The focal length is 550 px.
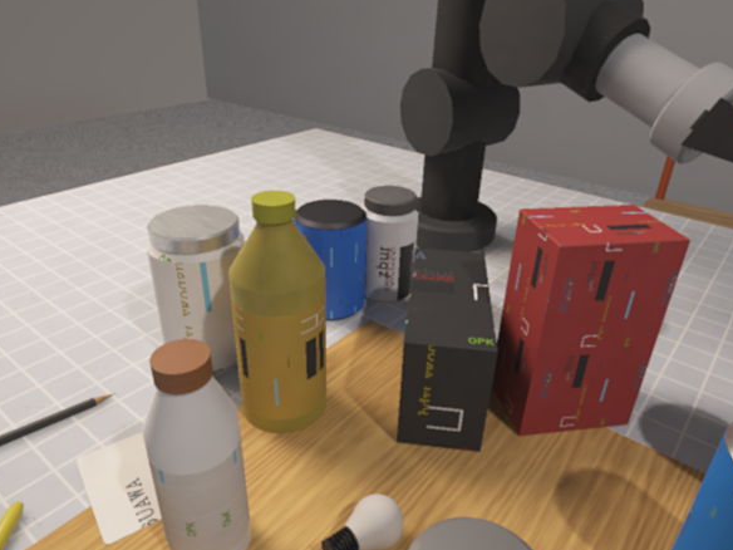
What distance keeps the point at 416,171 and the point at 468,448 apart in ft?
2.26

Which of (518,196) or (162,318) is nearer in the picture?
(162,318)

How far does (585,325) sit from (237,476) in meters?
0.26

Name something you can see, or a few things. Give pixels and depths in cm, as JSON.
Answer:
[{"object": "card", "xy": [121, 487], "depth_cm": 38.4}, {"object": "bulb", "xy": [365, 530], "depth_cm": 33.1}, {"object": "bottle", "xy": [196, 460], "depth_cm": 28.6}, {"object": "jar", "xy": [389, 241], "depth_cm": 57.1}]

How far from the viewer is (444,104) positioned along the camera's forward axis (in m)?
0.64

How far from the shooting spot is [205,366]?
0.919 feet

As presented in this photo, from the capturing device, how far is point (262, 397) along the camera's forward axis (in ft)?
1.37

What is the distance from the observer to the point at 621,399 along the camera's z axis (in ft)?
1.43

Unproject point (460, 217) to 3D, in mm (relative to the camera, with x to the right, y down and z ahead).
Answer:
(124, -76, 732)

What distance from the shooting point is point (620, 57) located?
470 millimetres

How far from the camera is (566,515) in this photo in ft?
1.23

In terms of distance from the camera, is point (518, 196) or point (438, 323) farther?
point (518, 196)

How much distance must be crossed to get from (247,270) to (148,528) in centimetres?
17.9

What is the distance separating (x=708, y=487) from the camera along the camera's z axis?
0.29 meters

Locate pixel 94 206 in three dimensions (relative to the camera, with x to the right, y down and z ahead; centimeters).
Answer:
(-41.1, -10.4, 83.7)

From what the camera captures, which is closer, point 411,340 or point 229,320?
point 411,340

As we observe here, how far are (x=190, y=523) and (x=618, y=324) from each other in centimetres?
31.2

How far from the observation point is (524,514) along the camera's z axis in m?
0.38
